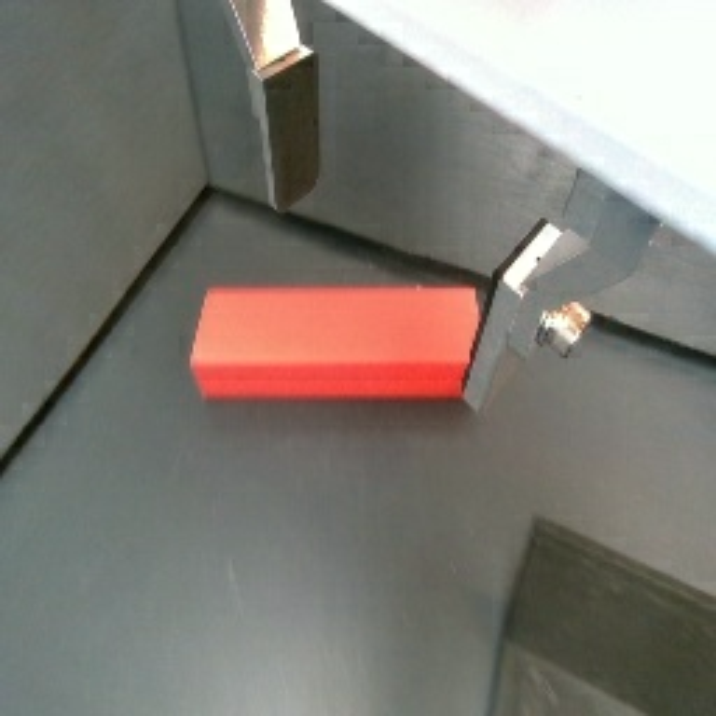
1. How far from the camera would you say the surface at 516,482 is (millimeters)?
213 mm
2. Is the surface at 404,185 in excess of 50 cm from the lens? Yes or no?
No
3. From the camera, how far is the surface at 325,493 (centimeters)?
21.4 cm
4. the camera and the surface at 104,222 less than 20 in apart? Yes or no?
Yes
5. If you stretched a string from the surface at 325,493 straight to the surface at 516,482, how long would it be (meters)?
0.093 m
